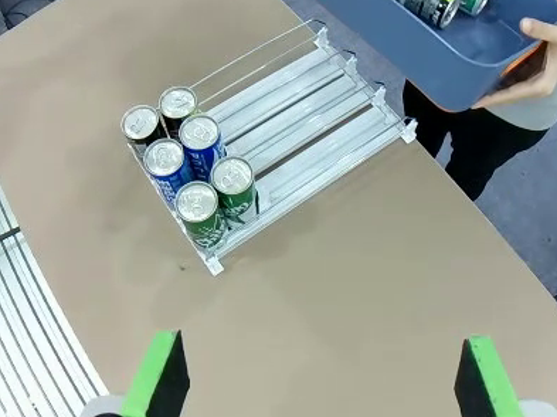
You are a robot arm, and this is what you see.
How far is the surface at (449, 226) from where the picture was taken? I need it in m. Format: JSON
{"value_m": 0.730}
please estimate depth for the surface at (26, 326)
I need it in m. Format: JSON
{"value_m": 0.819}
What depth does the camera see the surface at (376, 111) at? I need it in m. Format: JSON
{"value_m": 0.795}
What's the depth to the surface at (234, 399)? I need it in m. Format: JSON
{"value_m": 0.652}
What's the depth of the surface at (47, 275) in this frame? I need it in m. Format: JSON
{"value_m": 0.716}
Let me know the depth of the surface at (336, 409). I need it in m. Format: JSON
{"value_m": 0.643}
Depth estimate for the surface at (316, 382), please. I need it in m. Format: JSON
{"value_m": 0.657}
